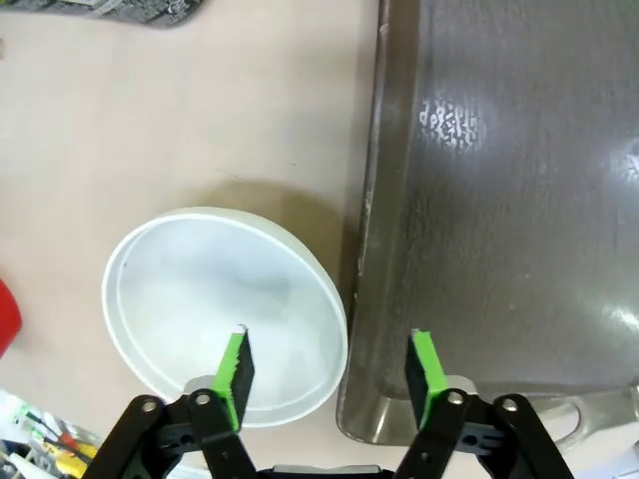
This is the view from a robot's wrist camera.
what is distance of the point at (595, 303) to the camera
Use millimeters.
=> 173mm
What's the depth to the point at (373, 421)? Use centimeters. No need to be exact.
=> 20cm
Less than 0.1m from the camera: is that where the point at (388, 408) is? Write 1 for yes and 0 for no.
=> 0
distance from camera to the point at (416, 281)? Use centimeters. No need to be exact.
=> 18cm
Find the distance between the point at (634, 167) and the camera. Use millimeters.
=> 139mm
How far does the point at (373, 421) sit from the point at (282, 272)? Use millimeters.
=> 112mm
